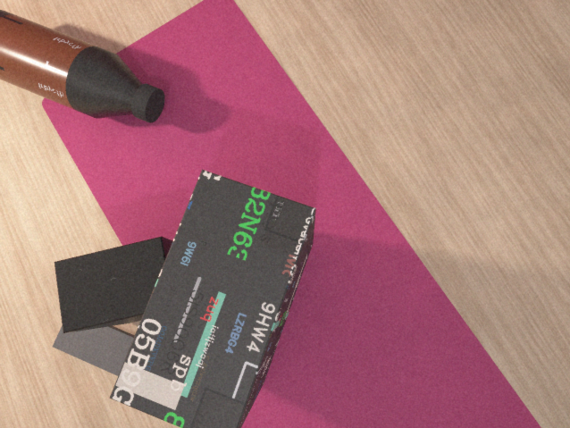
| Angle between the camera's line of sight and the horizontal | 79° |
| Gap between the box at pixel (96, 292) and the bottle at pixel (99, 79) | 0.114 metres |
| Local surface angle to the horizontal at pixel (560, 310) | 0° |
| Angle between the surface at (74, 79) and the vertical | 66° |
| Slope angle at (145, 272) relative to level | 0° |
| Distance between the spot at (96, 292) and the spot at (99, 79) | 0.179 metres |
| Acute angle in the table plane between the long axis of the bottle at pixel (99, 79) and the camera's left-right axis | 23° |
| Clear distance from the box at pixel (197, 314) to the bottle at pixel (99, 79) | 0.113 metres |
